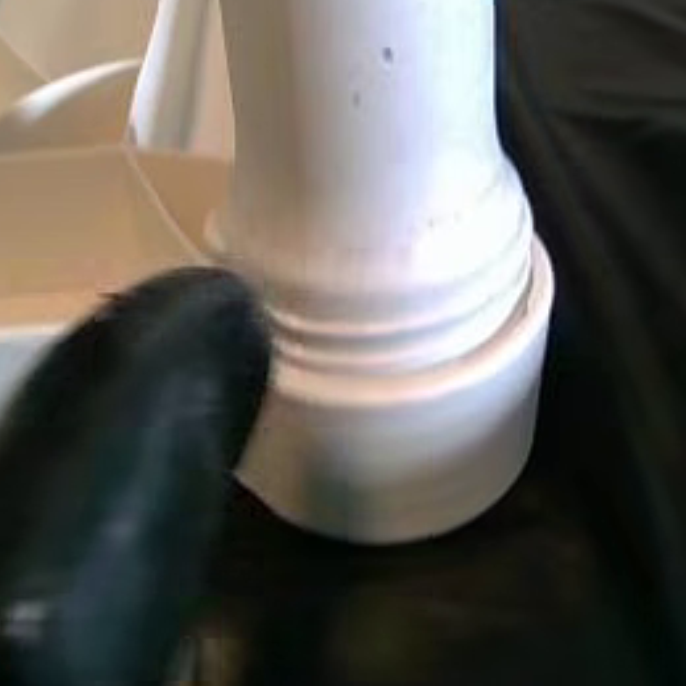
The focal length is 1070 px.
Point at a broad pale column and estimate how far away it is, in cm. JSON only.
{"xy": [375, 217], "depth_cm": 14.3}
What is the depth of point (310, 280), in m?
0.15
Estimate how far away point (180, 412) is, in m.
0.08
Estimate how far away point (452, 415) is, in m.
0.15
